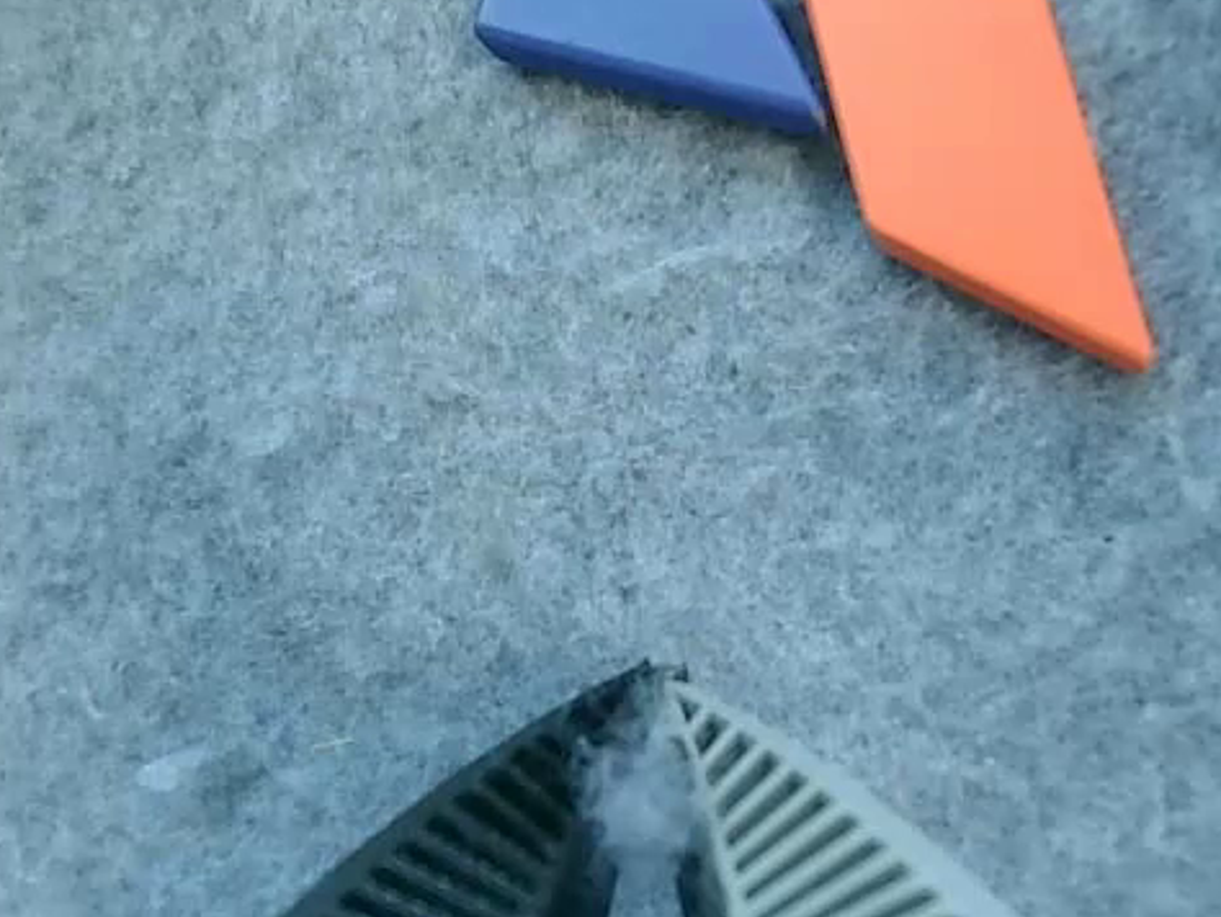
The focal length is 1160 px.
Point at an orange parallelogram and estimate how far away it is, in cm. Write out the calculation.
Location: (949, 78)
Edges: (851, 168), (1076, 100)
Span in pixels = √((1076 - 851)² + (168 - 100)²) = 235 px
True span ≈ 2.5 cm
Distance = focal length × true span / span in pixels = 1160 × 2.5 / 235 = 12.3 cm
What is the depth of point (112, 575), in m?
0.17
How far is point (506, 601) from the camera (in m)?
0.15
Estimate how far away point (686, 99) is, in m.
0.14
